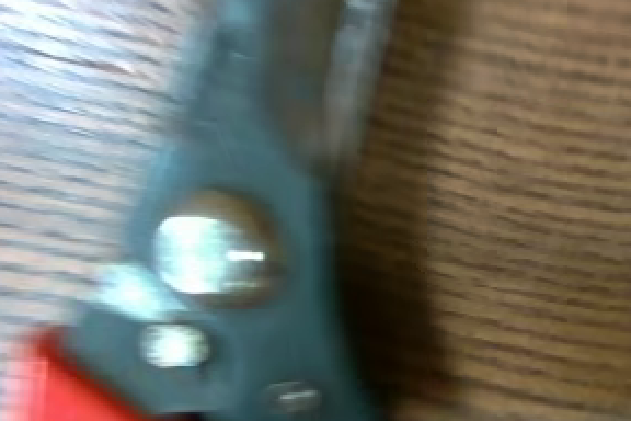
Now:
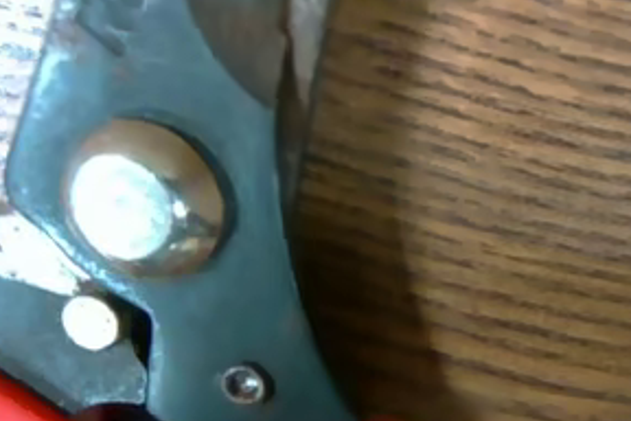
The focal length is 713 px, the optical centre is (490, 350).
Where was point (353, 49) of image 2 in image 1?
[367, 126]
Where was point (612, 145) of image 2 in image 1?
[578, 195]
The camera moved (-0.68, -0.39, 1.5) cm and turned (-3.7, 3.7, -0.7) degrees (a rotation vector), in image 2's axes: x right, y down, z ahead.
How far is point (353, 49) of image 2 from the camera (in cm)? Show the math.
In image 1: (367, 126)
Lens distortion: small
Without the rotation = (367, 126) rotated by (3.7, -3.7, 0.7) degrees = (319, 69)
Shift in x = 319 - 353 = -34 px
Pixels from centre = 319 - 490 = -171 px
Depth = (focal length * move right - pixels from centre * move ahead) / shift = (713 * (-0.68) - (-171) * 1.5) / (-34) = (-484.84 - (-256.5)) / (-34) = -228.34 / (-34) = 6.7 cm
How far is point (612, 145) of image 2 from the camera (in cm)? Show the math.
In image 1: (578, 195)
Lens distortion: small
Without the rotation = (578, 195) rotated by (3.7, -3.7, 0.7) degrees = (535, 148)
Shift in x = 535 - 612 = -77 px
Pixels from centre = 535 - 490 = 45 px
Depth = (focal length * move right - pixels from centre * move ahead) / shift = (713 * (-0.68) - 45 * 1.5) / (-77) = (-484.84 - 67.5) / (-77) = -552.34 / (-77) = 7.2 cm
